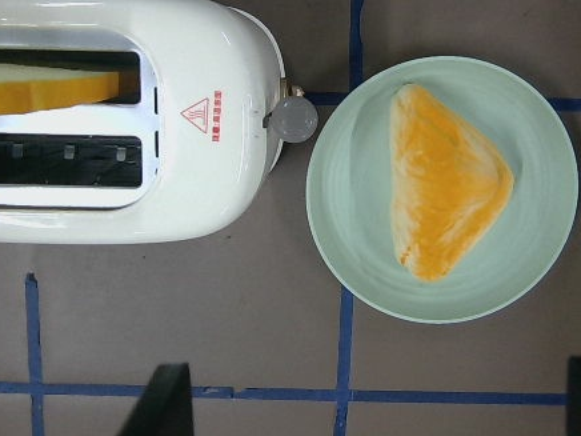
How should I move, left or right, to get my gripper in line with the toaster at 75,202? Left.
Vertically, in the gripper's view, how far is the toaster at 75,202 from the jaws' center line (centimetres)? Up: 1.4 centimeters.
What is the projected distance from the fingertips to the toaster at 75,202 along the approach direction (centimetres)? 15.5 centimeters.
